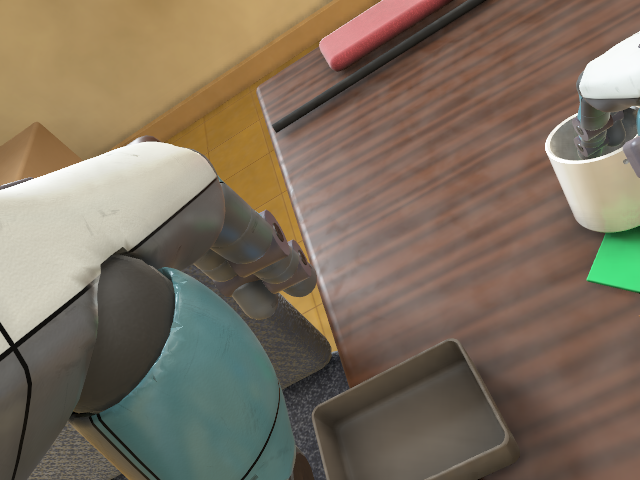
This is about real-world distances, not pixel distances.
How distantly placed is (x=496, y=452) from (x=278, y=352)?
1.393ft

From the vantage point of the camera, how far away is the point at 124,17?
2403 mm

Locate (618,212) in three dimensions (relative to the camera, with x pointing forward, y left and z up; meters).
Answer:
(0.442, -0.259, 0.024)

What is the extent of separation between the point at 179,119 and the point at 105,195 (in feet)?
9.21

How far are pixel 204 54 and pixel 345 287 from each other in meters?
2.33

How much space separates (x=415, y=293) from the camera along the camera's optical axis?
21.33 inches

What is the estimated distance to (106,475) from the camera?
87.3 centimetres

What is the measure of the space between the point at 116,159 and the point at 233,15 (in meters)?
2.65

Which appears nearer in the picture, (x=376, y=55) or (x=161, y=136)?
(x=376, y=55)

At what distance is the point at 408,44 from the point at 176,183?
75.7cm

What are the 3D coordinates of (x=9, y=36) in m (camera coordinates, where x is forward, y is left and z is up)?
(2.343, 1.426, 0.935)

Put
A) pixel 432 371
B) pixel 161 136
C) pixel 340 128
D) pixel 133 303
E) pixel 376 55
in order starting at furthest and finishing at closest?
pixel 161 136 > pixel 376 55 > pixel 340 128 > pixel 432 371 > pixel 133 303

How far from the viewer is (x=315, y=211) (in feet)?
2.29

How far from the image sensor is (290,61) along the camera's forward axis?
8.702 ft

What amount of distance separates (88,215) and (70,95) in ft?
9.40

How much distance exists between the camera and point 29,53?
94.88 inches

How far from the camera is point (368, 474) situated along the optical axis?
0.45 m

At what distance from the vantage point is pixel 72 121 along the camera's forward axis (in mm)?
2672

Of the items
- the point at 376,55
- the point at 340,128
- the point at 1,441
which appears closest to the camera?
the point at 1,441

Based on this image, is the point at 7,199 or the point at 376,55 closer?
the point at 7,199

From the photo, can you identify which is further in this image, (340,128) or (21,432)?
(340,128)

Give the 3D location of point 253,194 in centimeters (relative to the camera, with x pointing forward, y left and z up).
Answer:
(210.8, 27.5, 18.8)

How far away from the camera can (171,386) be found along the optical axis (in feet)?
0.30
